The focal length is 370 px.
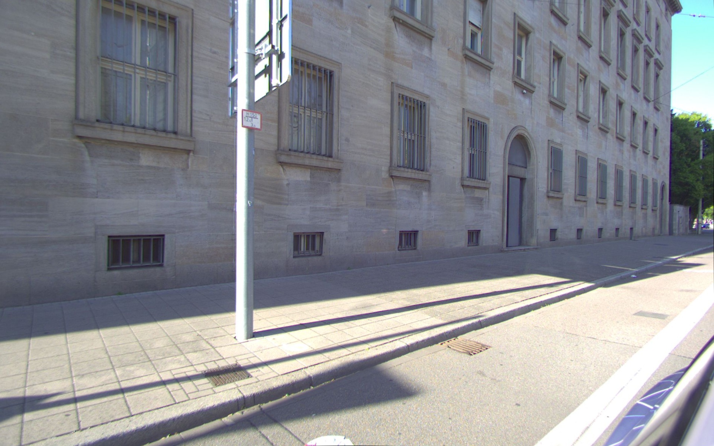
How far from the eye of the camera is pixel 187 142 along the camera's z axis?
6.39 m

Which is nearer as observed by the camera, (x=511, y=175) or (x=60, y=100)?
(x=60, y=100)

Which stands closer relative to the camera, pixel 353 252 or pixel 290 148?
pixel 290 148

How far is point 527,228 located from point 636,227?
16.1 metres

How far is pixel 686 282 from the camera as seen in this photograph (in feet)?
29.4

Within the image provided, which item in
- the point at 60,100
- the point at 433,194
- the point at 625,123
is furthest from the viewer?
the point at 625,123

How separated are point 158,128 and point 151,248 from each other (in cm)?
195

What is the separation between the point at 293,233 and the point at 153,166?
115 inches

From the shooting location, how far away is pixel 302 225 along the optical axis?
8026 millimetres

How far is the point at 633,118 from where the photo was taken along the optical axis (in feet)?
81.3

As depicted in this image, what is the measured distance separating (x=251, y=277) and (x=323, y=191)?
96.6 inches

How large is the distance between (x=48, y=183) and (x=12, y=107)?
41.3 inches

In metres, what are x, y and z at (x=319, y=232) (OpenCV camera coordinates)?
(-0.74, 0.30, 8.53)

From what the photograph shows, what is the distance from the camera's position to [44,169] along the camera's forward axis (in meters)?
5.25

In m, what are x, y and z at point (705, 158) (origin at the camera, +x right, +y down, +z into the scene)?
(38.43, -6.28, 40.18)

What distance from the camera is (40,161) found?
523 centimetres

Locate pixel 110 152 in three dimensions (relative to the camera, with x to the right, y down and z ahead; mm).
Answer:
(-3768, -985, 5754)

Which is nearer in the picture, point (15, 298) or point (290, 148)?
point (15, 298)

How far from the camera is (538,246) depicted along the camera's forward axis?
1523cm

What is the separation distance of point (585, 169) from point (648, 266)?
8.54 metres

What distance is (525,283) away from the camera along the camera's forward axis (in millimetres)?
7813

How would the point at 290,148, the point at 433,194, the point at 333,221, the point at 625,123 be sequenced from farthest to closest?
the point at 625,123 > the point at 433,194 > the point at 333,221 > the point at 290,148

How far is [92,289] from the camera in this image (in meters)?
5.60
